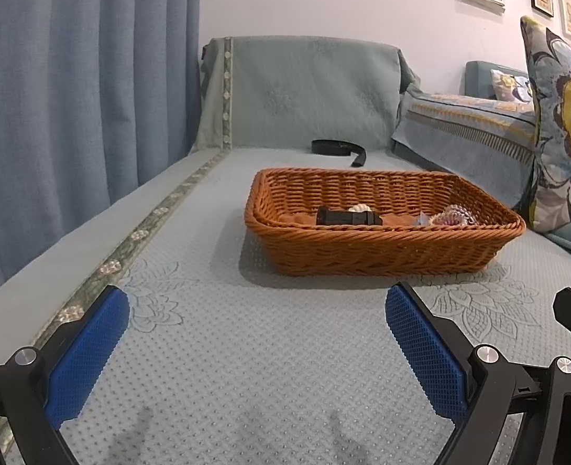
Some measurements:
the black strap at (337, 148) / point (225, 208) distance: 68.2 cm
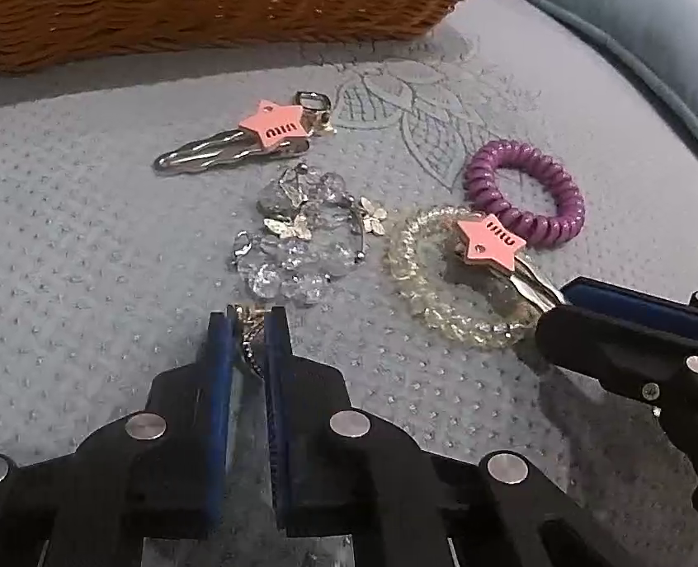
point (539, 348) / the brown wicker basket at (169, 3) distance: 18.0 cm
